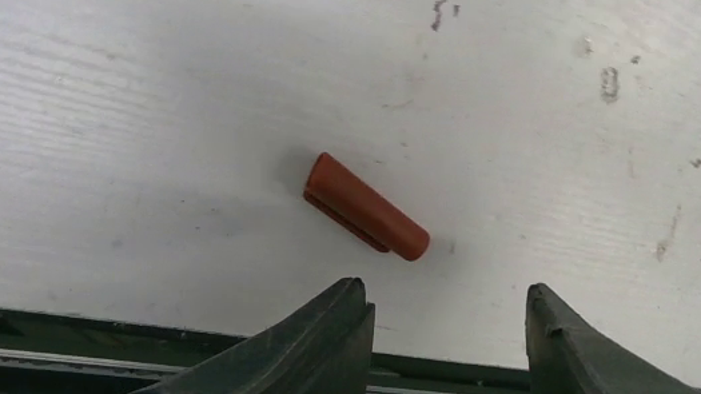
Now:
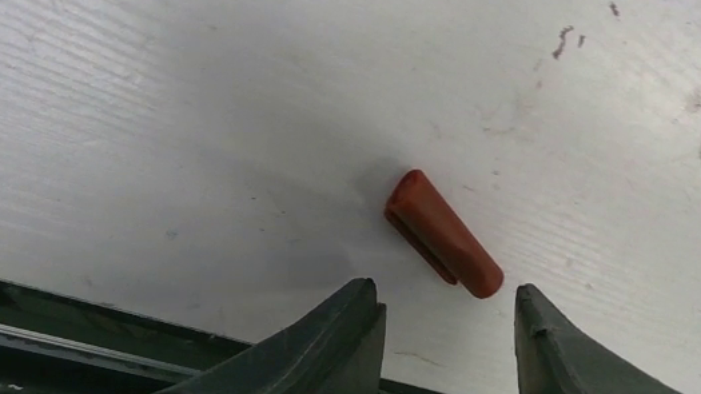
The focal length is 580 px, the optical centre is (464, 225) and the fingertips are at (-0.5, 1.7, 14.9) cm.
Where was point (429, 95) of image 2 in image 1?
[321, 84]
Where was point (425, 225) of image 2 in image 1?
[344, 202]
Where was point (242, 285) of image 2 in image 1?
[191, 280]
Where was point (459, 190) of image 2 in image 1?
[371, 165]
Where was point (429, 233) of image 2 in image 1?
[349, 209]
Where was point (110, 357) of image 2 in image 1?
[98, 365]
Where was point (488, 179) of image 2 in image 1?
[397, 151]
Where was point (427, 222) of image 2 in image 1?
[346, 199]
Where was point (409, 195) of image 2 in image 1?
[322, 177]
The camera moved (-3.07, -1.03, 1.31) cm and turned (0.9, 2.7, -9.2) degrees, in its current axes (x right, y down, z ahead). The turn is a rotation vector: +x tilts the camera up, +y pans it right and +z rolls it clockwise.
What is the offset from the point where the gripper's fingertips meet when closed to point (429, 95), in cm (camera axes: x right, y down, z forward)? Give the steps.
Same point in image 1: (321, 84)
Lens distortion: small
Corrected for the turn = (321, 84) rotated by (-0.9, -2.7, 9.2) degrees = (316, 69)
Disparity in x = 316 - 429 = -113 px
Pixels from centre = 316 - 464 = -148 px
Depth = (focal length * move right - pixels from centre * move ahead) / disparity = (580 * (-3.07) - (-148) * 1.31) / (-113) = (-1780.6 - (-193.88)) / (-113) = -1586.72 / (-113) = 14.0 cm
Right of the camera = (x - centre x) * depth / focal length = (429 - 464) * 14.0 / 580 = -0.8 cm
Down from the camera = (y - centre y) * depth / focal length = (95 - 225) * 14.0 / 580 = -3.1 cm
From the fingertips = (right, down, depth) - fingertips = (-0.8, -3.1, 14.0) - (-0.5, 1.7, 14.9) = (-0.3, -4.8, -0.9) cm
Is that point where the fingertips would close? no
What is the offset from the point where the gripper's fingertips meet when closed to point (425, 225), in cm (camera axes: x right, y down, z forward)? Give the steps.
Same point in image 1: (344, 202)
Lens distortion: small
Corrected for the turn = (344, 202) rotated by (-0.9, -2.7, 9.2) degrees = (320, 190)
Disparity in x = 320 - 425 = -105 px
Pixels from centre = 320 - 464 = -144 px
Depth = (focal length * move right - pixels from centre * move ahead) / disparity = (580 * (-3.07) - (-144) * 1.31) / (-105) = (-1780.6 - (-188.64)) / (-105) = -1591.96 / (-105) = 15.2 cm
Right of the camera = (x - centre x) * depth / focal length = (425 - 464) * 15.2 / 580 = -1.0 cm
Down from the camera = (y - centre y) * depth / focal length = (225 - 225) * 15.2 / 580 = 0.0 cm
From the fingertips = (right, down, depth) - fingertips = (-1.0, 0.0, 15.2) - (-0.5, 1.7, 14.9) = (-0.5, -1.7, 0.3) cm
Is that point where the fingertips would close? maybe
